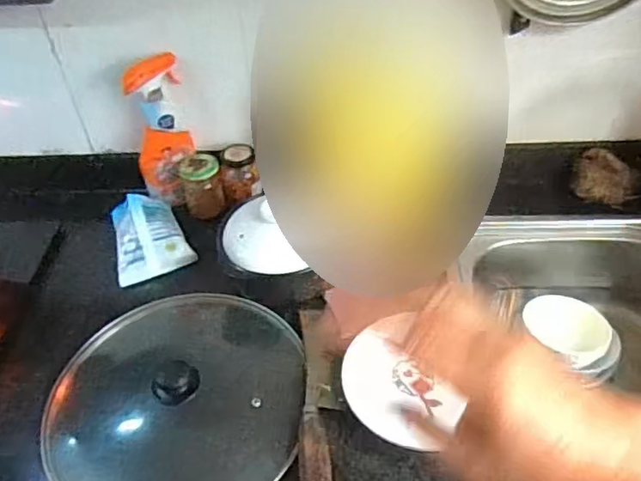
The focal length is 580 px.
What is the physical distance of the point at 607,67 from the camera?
96.1 centimetres

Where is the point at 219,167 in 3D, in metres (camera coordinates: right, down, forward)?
(-0.168, -0.122, 0.965)

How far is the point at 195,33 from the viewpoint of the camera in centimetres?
87.9

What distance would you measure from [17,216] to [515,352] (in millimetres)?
892

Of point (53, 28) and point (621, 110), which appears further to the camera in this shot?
point (621, 110)

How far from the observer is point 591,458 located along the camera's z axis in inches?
10.66

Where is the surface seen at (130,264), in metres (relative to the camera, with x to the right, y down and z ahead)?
(-0.298, 0.038, 0.908)

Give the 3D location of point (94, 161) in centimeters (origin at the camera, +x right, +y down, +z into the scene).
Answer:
(-40.4, -14.0, 103.4)

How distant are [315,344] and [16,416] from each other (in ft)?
1.423

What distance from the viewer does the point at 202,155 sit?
98.0 centimetres

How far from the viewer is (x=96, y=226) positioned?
1035 millimetres

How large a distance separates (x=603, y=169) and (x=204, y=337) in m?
0.710

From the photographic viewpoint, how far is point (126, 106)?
0.968m

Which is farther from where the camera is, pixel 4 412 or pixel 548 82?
pixel 548 82

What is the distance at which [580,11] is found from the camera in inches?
32.03

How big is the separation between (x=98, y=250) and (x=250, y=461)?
0.517 m

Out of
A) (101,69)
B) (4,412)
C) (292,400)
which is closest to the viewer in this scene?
(292,400)

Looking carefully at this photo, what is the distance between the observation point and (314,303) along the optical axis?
30.56 inches

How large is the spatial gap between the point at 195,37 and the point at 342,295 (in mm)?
457

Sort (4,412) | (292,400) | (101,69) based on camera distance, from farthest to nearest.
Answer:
(101,69), (4,412), (292,400)

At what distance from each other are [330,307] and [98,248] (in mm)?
487

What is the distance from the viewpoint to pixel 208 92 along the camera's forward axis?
0.935 meters
